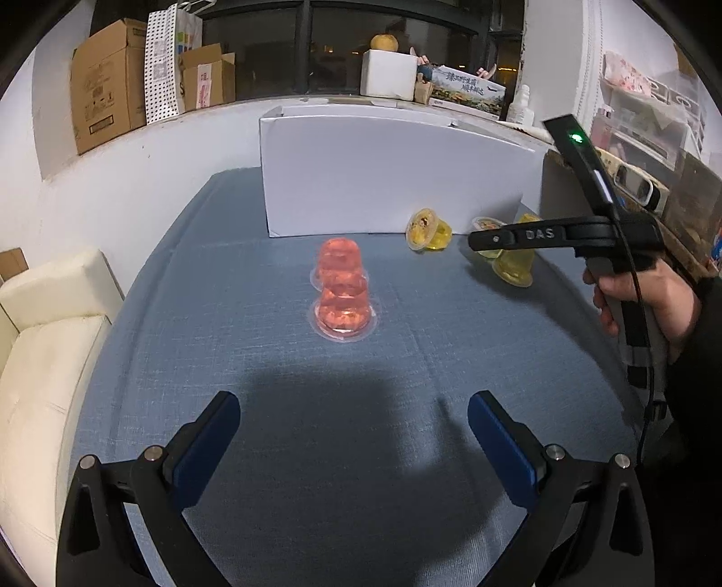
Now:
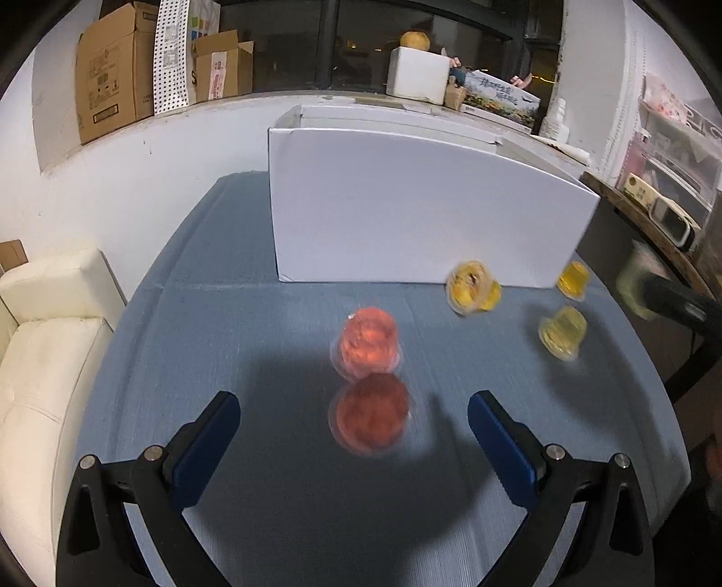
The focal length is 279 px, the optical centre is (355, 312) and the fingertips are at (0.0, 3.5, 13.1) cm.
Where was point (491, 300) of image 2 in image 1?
[443, 239]
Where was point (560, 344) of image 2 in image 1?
[511, 271]
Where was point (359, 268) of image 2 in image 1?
[333, 223]
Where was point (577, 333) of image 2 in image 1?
[527, 261]
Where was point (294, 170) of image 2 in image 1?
[278, 148]
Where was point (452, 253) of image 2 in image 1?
[407, 205]
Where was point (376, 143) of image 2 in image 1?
[349, 125]
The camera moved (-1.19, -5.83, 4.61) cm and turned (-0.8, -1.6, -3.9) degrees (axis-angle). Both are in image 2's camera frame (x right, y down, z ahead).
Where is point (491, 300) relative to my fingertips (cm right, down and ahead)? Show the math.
Same point in image 1: (443, 239)
Lens distortion: too large to triangulate
Depth ≈ 20.6 cm
Right of the camera ≈ 11.0 cm
Down from the camera ≈ -1.0 cm
Offset = (right, down, depth) − fingertips = (11.0, -1.0, 20.6) − (0.0, 3.5, 13.1) = (11.0, -4.5, 7.5) cm
Between the fingers? no
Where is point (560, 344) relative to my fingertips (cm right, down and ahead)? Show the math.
Same point in image 1: (511, 271)
Lens distortion: too large to triangulate
Depth ≈ 19.0 cm
Right of the camera ≈ 17.5 cm
Down from the camera ≈ 2.7 cm
Offset = (right, down, depth) − fingertips = (17.5, 2.7, 19.0) − (0.0, 3.5, 13.1) = (17.5, -0.8, 5.9) cm
Between the fingers? no
